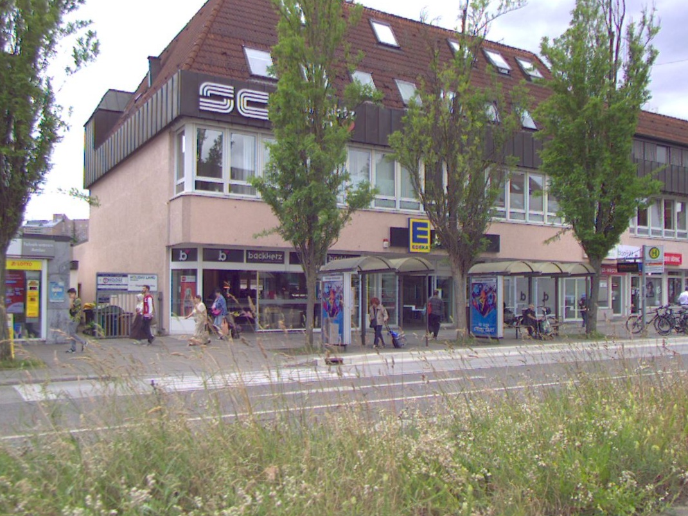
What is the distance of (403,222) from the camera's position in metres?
26.0

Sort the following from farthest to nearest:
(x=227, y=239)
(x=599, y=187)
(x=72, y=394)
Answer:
(x=599, y=187), (x=227, y=239), (x=72, y=394)

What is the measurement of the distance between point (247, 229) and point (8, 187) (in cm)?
960

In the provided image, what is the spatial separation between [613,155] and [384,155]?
7.95 meters

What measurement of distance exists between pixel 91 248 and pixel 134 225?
8.92m

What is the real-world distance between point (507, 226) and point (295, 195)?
15.1 metres

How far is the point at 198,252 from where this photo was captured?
22.2m

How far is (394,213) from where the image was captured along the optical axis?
85.0 ft

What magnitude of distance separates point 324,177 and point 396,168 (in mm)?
9402

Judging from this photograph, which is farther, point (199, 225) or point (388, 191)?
point (388, 191)

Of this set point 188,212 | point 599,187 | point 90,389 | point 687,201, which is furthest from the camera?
point 687,201

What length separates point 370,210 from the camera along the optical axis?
2521cm

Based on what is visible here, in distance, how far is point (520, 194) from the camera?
30.3 m

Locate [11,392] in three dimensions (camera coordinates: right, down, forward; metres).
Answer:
(-5.26, 2.04, 9.59)

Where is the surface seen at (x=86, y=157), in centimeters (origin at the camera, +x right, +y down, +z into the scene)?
(-1395, -520, 3354)

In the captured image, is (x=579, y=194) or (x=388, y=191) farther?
(x=388, y=191)

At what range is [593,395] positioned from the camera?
4.71 metres

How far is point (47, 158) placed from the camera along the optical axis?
14.3 m

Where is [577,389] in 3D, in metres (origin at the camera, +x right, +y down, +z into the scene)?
(1.80, 0.98, 5.03)

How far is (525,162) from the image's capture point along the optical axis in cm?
3012

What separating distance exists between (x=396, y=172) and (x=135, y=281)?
11.1 m

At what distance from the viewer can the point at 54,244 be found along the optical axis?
19.0 meters

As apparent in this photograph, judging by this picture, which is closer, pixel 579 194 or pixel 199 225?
pixel 199 225
